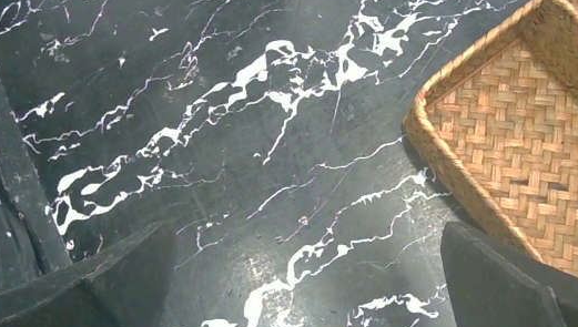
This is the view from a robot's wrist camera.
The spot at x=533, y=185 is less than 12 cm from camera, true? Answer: No.
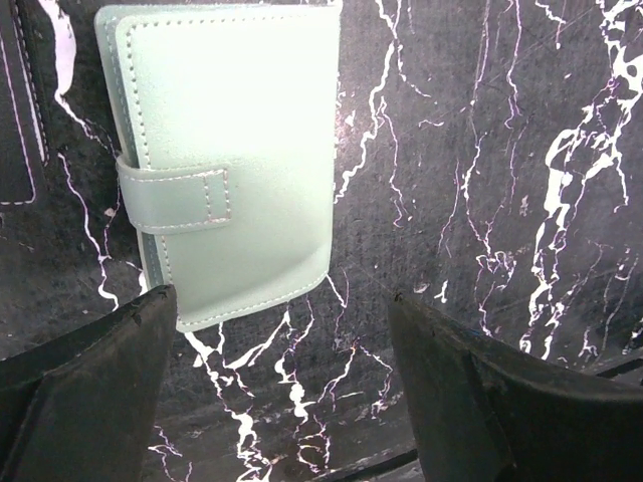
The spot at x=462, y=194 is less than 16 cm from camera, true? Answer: No.
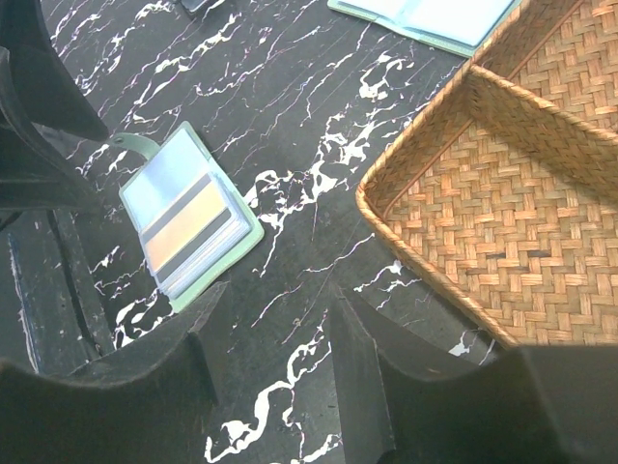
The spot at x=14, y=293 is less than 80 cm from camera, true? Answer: Yes.
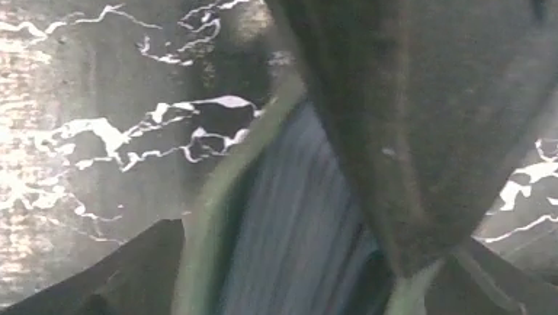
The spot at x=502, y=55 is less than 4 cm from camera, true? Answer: No.
